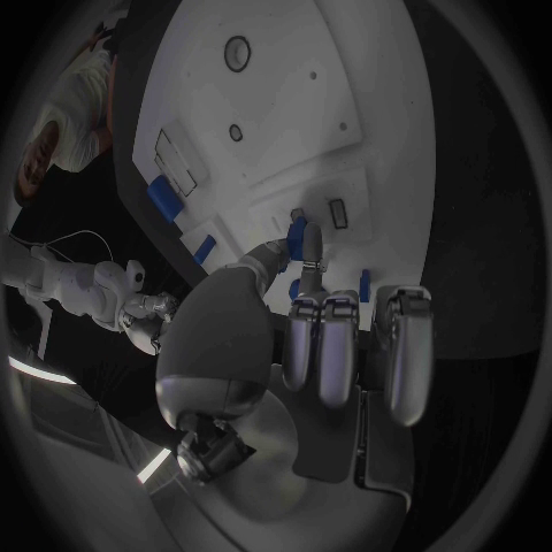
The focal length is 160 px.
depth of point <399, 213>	0.095 m
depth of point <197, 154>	0.130 m
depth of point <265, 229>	0.157 m
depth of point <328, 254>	0.155 m
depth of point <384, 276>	0.138 m
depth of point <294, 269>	0.194 m
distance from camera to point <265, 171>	0.114 m
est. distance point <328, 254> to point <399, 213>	0.076 m
